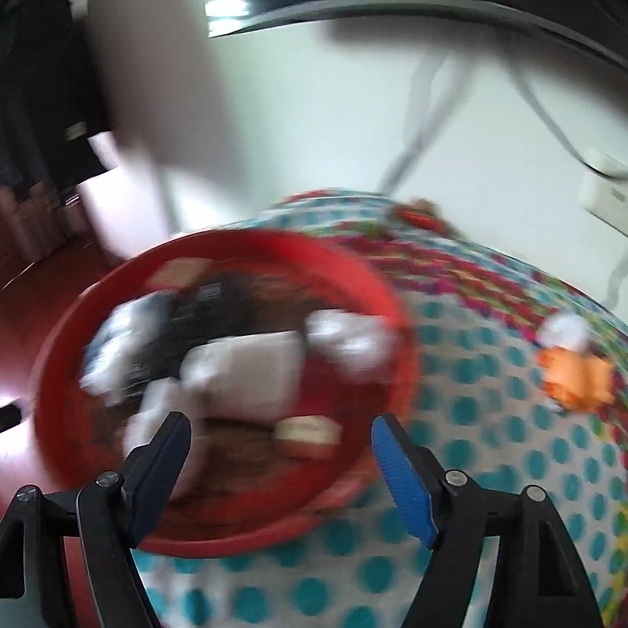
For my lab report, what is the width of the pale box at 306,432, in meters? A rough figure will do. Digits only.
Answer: 0.04
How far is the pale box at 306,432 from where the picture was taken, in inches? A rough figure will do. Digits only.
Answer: 7
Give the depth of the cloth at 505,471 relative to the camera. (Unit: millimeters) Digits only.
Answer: 157
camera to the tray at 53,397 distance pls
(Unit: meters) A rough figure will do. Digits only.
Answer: 0.22
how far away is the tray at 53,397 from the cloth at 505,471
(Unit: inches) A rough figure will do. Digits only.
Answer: 15
